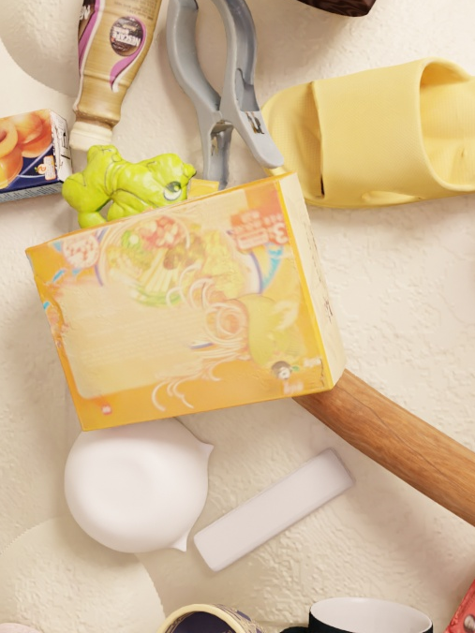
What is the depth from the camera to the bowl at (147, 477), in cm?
65.7
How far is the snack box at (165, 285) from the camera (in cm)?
62.0
